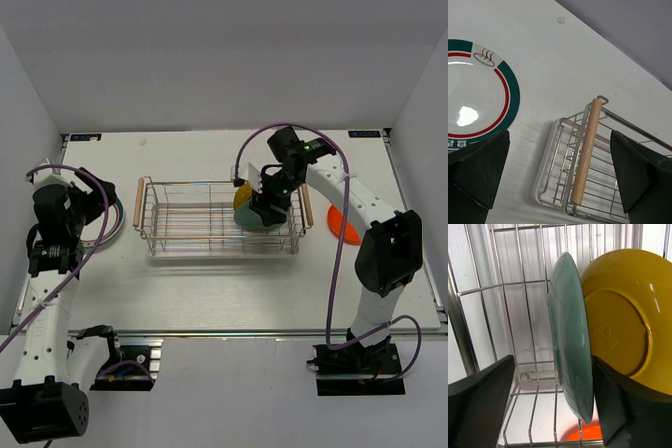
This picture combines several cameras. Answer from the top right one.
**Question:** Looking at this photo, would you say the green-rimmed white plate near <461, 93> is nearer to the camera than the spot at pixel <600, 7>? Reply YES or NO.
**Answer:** YES

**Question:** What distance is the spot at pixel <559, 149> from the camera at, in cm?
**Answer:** 40.5

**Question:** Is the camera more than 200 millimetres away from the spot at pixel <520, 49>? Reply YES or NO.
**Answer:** YES

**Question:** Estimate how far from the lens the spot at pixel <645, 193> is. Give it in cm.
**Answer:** 8.0

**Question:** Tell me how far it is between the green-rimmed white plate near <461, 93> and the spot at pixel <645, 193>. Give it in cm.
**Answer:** 34.2

